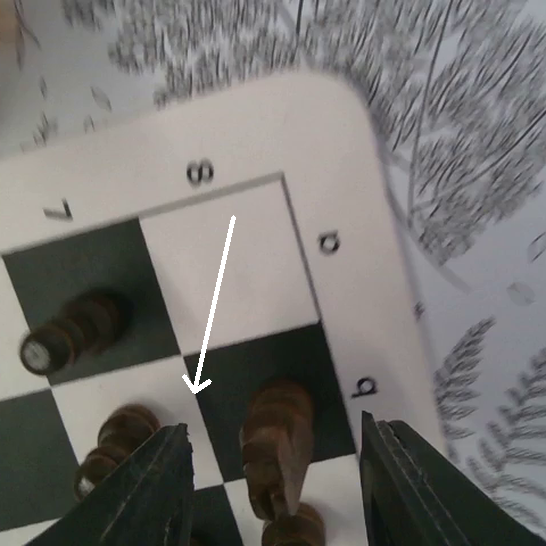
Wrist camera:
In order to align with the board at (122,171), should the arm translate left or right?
Left.

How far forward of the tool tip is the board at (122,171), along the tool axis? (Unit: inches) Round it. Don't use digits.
Two inches.

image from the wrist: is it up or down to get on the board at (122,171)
Up.

